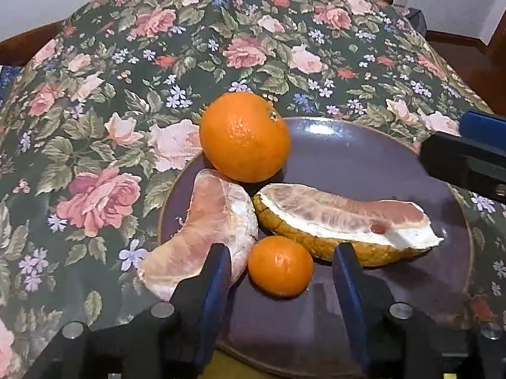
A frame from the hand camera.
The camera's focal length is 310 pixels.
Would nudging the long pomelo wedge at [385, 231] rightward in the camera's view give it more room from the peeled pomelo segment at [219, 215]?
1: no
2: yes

2

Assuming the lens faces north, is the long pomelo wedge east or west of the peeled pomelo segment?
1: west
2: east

2

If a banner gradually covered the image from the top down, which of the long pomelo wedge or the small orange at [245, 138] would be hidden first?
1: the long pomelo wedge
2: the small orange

2

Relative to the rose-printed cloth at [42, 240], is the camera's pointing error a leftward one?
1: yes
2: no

2

